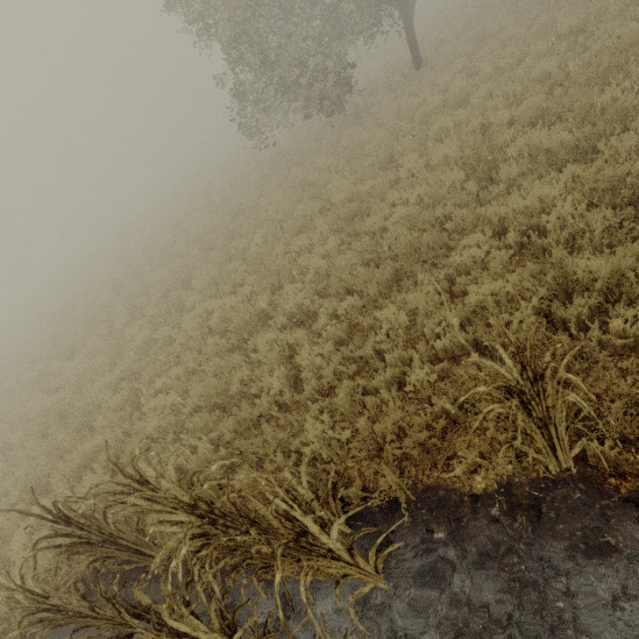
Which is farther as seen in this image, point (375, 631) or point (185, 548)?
point (375, 631)

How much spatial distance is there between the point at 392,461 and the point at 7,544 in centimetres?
718

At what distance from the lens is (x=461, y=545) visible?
3.20 m

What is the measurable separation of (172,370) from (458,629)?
258 inches

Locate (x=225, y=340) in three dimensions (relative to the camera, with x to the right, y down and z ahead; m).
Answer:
(-1.95, 0.45, 7.81)

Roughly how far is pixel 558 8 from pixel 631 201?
1213cm

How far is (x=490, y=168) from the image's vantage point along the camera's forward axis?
701 centimetres

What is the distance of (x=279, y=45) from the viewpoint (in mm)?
15081

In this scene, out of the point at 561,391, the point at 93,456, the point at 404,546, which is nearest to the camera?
the point at 561,391

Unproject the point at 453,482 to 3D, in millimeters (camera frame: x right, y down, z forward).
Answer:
(1336, 1624, 3591)

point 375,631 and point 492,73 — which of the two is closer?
point 375,631

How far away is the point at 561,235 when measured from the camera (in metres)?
4.79

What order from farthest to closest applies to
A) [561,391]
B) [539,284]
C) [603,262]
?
[539,284] → [603,262] → [561,391]

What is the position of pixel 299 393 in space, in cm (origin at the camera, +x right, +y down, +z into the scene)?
(-30, 117, 578)

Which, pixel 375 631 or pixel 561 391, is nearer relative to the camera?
pixel 561 391

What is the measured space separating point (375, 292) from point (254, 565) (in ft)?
12.6

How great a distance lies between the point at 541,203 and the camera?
213 inches

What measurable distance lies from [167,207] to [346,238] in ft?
83.9

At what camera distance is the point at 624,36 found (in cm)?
765

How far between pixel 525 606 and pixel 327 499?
6.56 feet

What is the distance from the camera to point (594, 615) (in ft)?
8.15

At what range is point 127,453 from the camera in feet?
20.8

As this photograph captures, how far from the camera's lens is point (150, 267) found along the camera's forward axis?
1722 centimetres
